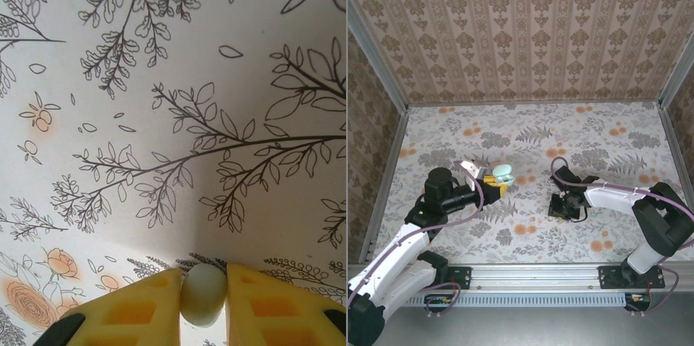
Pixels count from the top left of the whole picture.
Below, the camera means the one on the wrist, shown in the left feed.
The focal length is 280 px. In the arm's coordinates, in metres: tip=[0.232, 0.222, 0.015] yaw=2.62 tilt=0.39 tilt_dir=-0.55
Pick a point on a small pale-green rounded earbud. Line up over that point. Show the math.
Small pale-green rounded earbud: pixel (203, 297)
Going straight down, the gripper lands at: (202, 280)
Offset right in the picture ≈ 0.003 m
Offset up in the picture ≈ -0.001 m
Picture right, in the arm's axes = (cos(yaw), sin(yaw)) = (cos(2.62), sin(2.62)) = (-0.867, 0.498)
Picture up, in the arm's axes = (-sin(yaw), cos(yaw)) = (-0.498, -0.867)
Move = offset right · picture right + offset up · picture up = 0.003 · (-0.867, 0.498) + (-0.001) · (-0.498, -0.867) = (-0.002, 0.002) m
New position = tip + move = (0.232, 0.222) + (-0.002, 0.002) = (0.230, 0.224) m
Distance to move = √((-0.002)² + 0.002²) = 0.003 m
Already lined up (within 0.02 m)? 0.003 < 0.02, so yes
